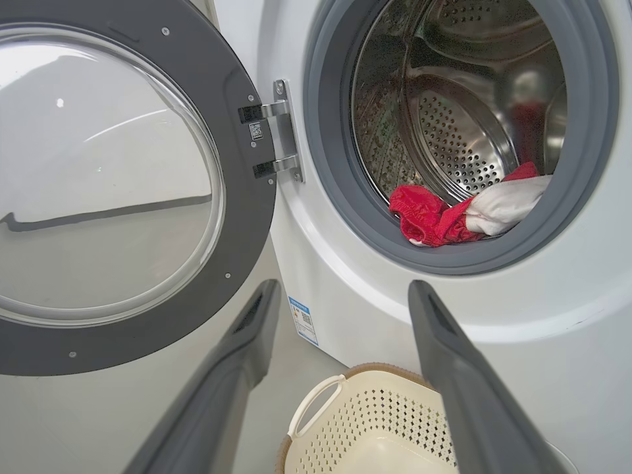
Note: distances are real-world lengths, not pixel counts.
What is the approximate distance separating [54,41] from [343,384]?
0.517 metres

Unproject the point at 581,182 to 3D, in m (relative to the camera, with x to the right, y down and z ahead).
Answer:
(0.206, -0.042, 0.233)

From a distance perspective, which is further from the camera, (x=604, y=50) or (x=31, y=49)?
(x=31, y=49)

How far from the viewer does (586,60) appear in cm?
20.1

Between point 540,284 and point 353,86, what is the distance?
1.089 ft

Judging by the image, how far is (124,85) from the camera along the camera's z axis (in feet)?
1.137

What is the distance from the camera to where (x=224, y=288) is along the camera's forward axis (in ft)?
1.570

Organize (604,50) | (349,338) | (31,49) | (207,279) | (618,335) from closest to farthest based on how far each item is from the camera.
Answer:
(604,50) < (618,335) < (31,49) < (207,279) < (349,338)

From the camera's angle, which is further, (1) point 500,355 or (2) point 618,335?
(1) point 500,355

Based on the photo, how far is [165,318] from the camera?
0.444 metres

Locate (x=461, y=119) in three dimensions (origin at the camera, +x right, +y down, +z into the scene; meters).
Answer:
(0.289, -0.234, 0.618)

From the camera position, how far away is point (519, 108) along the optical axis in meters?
0.548

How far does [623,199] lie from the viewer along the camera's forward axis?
0.219 meters

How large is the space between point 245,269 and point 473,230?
323 mm

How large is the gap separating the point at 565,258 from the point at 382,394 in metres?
0.321

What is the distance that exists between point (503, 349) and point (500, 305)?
48mm

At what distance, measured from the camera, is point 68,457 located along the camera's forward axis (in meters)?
0.534

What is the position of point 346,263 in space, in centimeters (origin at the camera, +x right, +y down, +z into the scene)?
(4.7, 4.2, 49.6)

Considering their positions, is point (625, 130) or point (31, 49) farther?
point (31, 49)

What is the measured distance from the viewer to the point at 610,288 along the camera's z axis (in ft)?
0.801

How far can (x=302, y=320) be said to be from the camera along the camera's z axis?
66.2cm

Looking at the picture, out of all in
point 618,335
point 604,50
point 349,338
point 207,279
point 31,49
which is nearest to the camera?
point 604,50

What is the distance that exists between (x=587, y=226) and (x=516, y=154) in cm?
40.6
